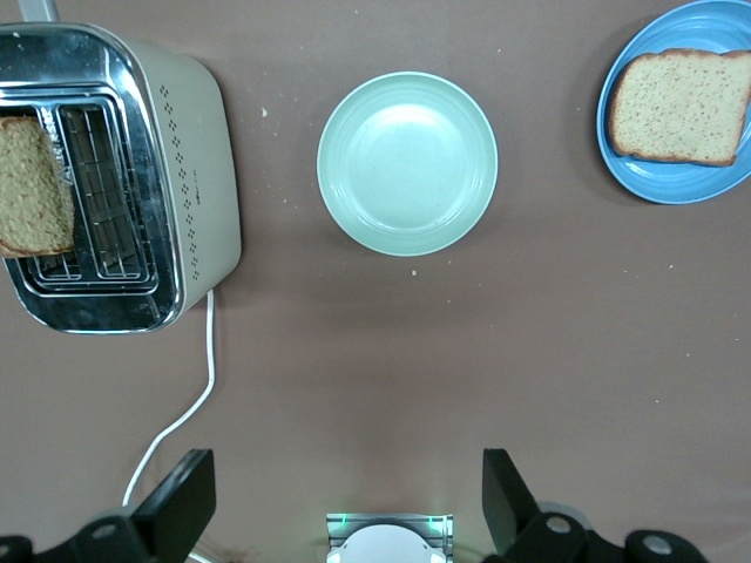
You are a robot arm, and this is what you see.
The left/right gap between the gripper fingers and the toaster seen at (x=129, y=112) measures 18.1cm left.
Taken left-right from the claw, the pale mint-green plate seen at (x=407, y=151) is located 4.1cm right.
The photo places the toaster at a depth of 34.4cm.
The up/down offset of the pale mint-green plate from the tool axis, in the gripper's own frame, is 18.3cm up.
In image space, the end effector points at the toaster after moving up.
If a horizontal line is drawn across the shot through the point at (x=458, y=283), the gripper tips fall below it.
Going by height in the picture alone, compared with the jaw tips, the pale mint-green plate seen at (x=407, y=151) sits higher.
